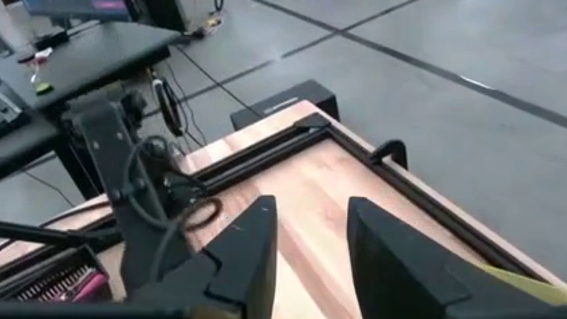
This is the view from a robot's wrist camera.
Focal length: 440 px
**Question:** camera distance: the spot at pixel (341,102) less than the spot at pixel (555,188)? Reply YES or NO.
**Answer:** NO

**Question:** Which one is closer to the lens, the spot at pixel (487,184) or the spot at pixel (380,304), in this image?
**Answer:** Of the spot at pixel (487,184) and the spot at pixel (380,304), nearest the camera position is the spot at pixel (380,304).

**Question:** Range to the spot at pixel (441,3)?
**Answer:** The picture puts the spot at pixel (441,3) at a depth of 3.53 m.

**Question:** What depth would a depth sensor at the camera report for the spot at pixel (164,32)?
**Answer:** From the viewpoint of this photo, the spot at pixel (164,32) is 1.30 m away.

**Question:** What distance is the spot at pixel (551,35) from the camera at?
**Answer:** The distance between the camera and the spot at pixel (551,35) comes out to 2.75 m.

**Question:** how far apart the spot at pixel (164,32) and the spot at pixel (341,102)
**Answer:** From the spot at pixel (164,32) to the spot at pixel (341,102) it is 1.58 m.

